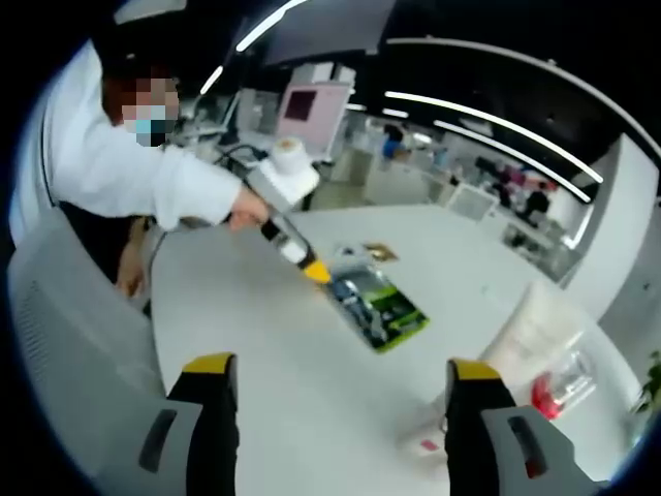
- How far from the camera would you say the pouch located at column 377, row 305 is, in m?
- 0.330 m
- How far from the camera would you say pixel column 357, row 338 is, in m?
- 0.269 m
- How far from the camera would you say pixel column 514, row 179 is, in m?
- 2.585 m
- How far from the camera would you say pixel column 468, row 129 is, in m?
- 2.797 m
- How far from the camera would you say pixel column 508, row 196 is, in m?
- 2.733 m
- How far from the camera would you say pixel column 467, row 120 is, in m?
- 2.742 m
